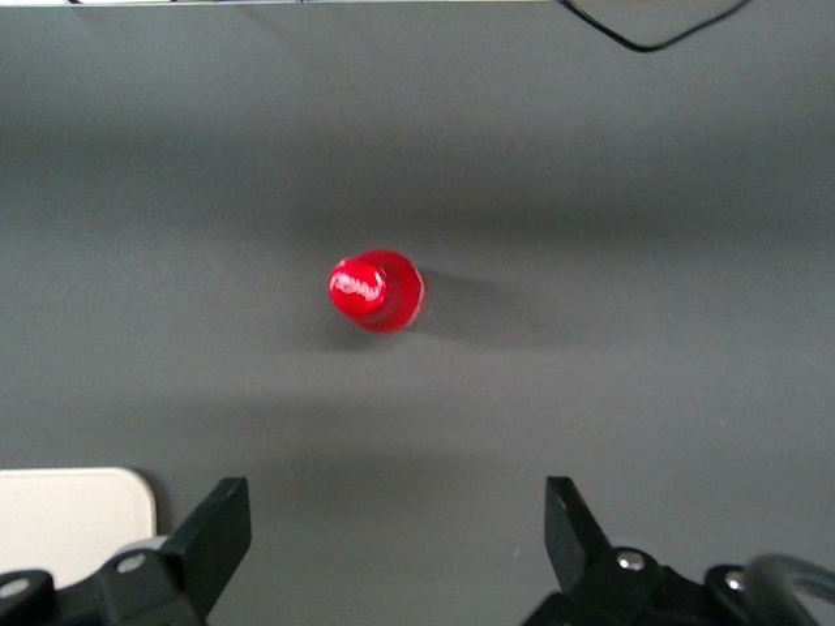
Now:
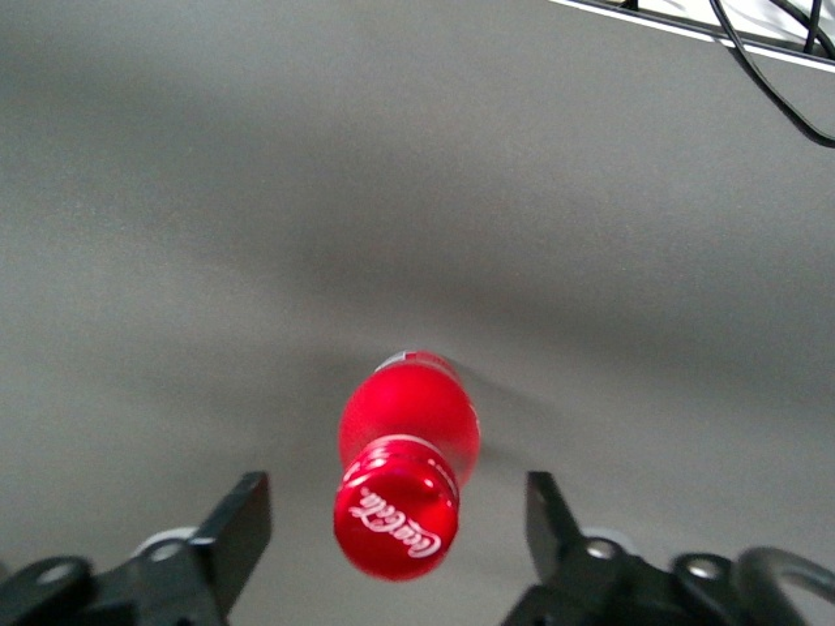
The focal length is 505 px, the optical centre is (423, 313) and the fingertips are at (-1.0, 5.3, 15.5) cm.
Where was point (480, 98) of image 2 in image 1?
[394, 82]
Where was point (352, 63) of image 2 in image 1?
[300, 81]
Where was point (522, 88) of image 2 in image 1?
[421, 67]
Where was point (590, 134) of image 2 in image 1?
[476, 88]
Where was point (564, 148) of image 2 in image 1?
[460, 102]
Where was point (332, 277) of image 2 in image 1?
[323, 230]
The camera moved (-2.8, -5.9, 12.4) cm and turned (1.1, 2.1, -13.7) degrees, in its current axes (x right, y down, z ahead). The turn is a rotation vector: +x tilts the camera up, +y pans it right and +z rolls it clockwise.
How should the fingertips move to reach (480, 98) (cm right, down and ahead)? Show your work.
Same point in image 1: (394, 82)
Lens distortion: small
With the camera's turn undone = (394, 82) rotated by (-1.1, -2.1, 13.7) degrees = (430, 91)
Parallax in x = 430 - 480 = -50 px
Pixels from centre = 430 - 423 = 7 px
Depth = (focal length × move right - pixels from centre × move ahead) / parallax = (505 × (-2.8) - 7 × 12.4) / (-50) = (-1414 - 86.8) / (-50) = -1500.8 / (-50) = 30.0 cm
Right of the camera = (x - centre x) × depth / focal length = (480 - 423) × 30.0 / 505 = 3.4 cm
Down from the camera = (y - centre y) × depth / focal length = (98 - 313) × 30.0 / 505 = -12.8 cm
Offset = (right, down, depth) - fingertips = (3.4, -12.8, 30.0) - (-1.0, 5.3, 15.5) = (4.4, -18.1, 14.5) cm
Would closing now pinch that exact spot? no
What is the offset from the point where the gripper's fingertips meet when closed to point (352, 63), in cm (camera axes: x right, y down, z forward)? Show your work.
Same point in image 1: (300, 81)
Lens distortion: small
With the camera's turn undone = (300, 81) rotated by (-1.1, -2.1, 13.7) degrees = (339, 66)
Parallax in x = 339 - 352 = -13 px
Pixels from centre = 339 - 423 = -84 px
Depth = (focal length × move right - pixels from centre × move ahead) / parallax = (505 × (-2.8) - (-84) × 12.4) / (-13) = (-1414 - (-1041.6)) / (-13) = -372.4 / (-13) = 28.6 cm
Right of the camera ≈ -4.0 cm
Down from the camera ≈ -14.4 cm
Offset = (right, down, depth) - fingertips = (-4.0, -14.4, 28.6) - (-1.0, 5.3, 15.5) = (-3.0, -19.7, 13.1) cm
Would closing now pinch that exact spot? no
